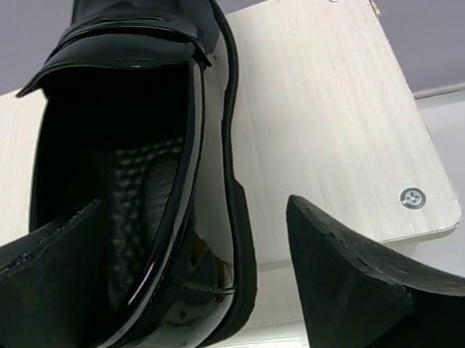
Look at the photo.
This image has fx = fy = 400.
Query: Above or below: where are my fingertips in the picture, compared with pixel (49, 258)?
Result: above
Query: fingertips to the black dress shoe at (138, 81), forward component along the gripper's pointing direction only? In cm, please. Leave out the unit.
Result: 6.7
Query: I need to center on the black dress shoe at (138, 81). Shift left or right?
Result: left
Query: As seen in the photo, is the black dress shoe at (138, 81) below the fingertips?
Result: no
